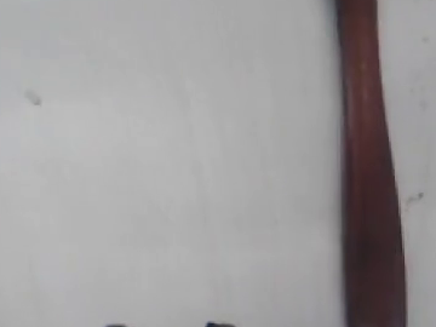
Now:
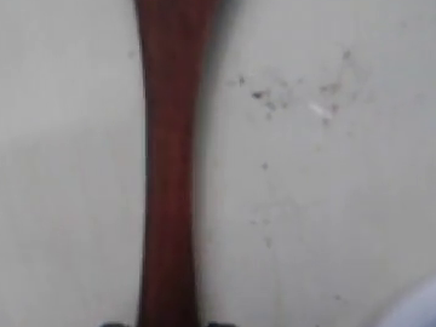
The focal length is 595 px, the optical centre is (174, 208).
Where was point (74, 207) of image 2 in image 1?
[262, 83]
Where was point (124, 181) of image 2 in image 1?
[305, 59]
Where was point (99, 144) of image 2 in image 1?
[287, 28]
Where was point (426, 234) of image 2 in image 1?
out of view
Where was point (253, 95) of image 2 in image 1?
out of view
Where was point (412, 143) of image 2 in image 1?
out of view
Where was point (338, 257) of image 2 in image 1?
out of view
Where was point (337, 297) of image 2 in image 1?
out of view
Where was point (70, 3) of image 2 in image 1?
out of view
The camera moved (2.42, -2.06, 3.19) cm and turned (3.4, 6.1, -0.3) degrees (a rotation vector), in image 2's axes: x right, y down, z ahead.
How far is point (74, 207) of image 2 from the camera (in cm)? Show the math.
Match in image 1: (262, 83)
Lens distortion: small
With the camera's turn undone = (262, 83) rotated by (-3.4, -6.1, 0.3) degrees = (198, 121)
Parallax in x = 198 - 74 = 124 px
Pixels from centre = 198 - 174 = 24 px
Depth = (focal length × move right - pixels from centre × move ahead) / parallax = (595 × 2.42 - 24 × 3.19) / 124 = (1439.9 - 76.56) / 124 = 1363.34 / 124 = 11.0 cm
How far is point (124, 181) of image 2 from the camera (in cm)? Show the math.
Match in image 1: (305, 59)
Lens distortion: small
With the camera's turn undone = (305, 59) rotated by (-3.4, -6.1, 0.3) degrees = (239, 99)
Parallax in x = 239 - 124 = 115 px
Pixels from centre = 239 - 174 = 65 px
Depth = (focal length × move right - pixels from centre × move ahead) / parallax = (595 × 2.42 - 65 × 3.19) / 115 = (1439.9 - 207.35) / 115 = 1232.55 / 115 = 10.7 cm
